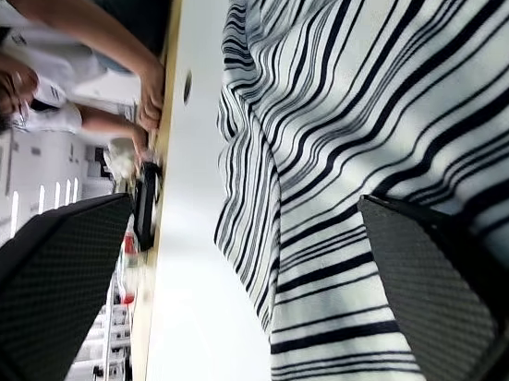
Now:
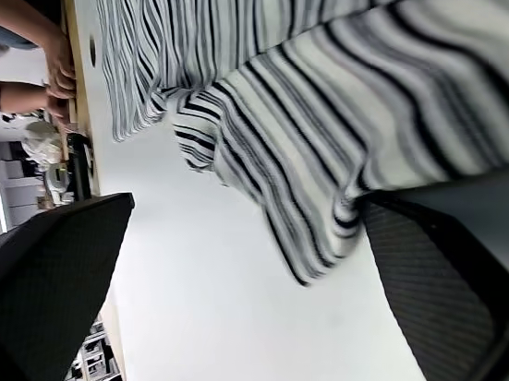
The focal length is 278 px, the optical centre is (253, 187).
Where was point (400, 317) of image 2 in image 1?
on the gripper
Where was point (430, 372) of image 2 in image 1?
on the gripper
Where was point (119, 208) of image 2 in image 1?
on the gripper
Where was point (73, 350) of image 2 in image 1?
on the gripper
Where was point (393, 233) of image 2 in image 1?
on the gripper
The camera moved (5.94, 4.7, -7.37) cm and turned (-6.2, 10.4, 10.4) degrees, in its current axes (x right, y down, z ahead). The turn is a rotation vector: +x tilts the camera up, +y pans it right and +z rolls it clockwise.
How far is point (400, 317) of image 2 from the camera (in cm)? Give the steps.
Match in image 1: it moves with the camera, so can't triangulate
Depth: about 7.2 cm
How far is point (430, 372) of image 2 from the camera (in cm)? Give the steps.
Match in image 1: it moves with the camera, so can't triangulate
Depth: about 6.1 cm
